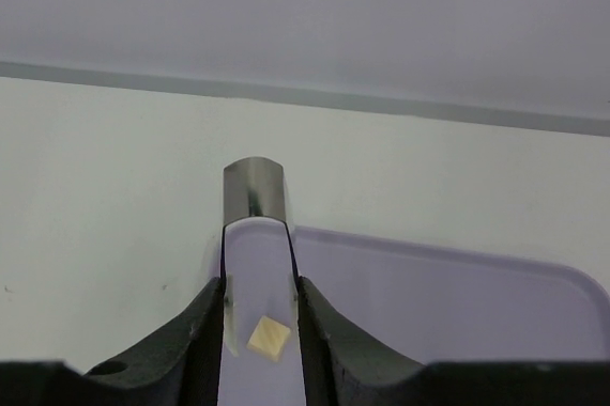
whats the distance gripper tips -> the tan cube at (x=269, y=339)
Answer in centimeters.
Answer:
16.7 cm
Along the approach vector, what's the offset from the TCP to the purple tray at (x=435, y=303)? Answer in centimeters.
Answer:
8.5 cm
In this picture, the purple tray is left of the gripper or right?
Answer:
Right
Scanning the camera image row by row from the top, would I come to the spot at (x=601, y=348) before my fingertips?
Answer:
No
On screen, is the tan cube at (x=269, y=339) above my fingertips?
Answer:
No
